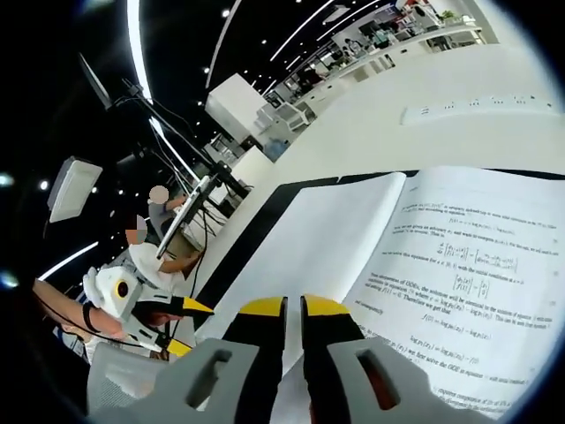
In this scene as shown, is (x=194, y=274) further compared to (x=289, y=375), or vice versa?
(x=194, y=274)

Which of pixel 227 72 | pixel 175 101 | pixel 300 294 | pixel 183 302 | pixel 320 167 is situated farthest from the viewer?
pixel 227 72

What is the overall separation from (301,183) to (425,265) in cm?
26.2

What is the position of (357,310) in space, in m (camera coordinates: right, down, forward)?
(0.041, 0.058, 0.098)

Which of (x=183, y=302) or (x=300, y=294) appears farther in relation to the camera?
(x=183, y=302)

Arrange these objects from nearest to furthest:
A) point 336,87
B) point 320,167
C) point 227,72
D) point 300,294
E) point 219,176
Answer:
1. point 300,294
2. point 320,167
3. point 219,176
4. point 336,87
5. point 227,72

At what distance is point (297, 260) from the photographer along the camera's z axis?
18.3 centimetres

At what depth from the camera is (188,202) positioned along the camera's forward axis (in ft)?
1.44

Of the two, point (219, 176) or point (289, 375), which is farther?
point (219, 176)

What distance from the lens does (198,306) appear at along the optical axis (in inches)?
8.86

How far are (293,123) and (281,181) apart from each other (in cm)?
301.2

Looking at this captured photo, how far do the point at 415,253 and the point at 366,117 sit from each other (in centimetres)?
33.8

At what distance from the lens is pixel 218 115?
3982mm

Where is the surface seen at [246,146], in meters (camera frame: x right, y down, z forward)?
(-1.093, -1.765, 4.416)

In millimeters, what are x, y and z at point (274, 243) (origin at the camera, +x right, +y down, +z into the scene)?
(-20, 36, 244)

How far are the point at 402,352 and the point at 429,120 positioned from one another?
0.26 metres

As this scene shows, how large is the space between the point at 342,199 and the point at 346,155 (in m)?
0.11

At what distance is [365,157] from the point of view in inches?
9.14

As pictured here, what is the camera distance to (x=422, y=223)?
0.330 feet

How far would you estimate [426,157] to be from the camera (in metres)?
0.15

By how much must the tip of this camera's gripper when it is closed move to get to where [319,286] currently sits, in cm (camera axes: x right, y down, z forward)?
(1.9, -0.7, 1.1)

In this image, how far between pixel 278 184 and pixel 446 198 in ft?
1.16

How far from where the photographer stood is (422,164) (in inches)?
5.74

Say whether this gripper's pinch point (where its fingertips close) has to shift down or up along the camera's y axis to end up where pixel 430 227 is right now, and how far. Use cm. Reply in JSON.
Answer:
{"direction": "up", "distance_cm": 5.4}

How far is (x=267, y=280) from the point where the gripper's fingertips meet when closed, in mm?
76

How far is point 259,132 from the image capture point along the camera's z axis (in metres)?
3.98

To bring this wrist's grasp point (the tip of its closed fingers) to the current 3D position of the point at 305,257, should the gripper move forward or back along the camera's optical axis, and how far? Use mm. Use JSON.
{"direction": "forward", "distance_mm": 52}
